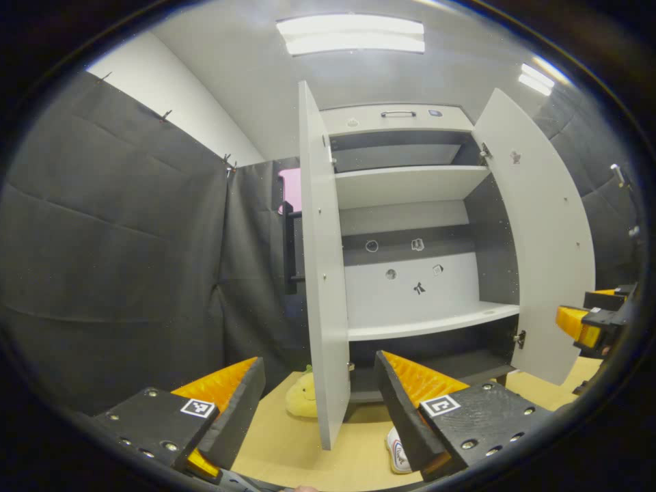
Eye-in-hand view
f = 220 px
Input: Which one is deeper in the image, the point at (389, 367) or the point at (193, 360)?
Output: The point at (193, 360).
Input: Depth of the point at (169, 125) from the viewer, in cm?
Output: Approx. 81.6 cm.
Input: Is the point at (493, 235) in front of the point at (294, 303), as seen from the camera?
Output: Yes.
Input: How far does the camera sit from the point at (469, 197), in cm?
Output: Approx. 63.8 cm.
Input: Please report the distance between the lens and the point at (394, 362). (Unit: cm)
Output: Approx. 13.6 cm.
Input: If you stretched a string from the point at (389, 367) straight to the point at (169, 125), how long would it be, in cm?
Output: Approx. 146.5 cm.
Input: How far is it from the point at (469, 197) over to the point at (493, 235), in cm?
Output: Approx. 20.2 cm.
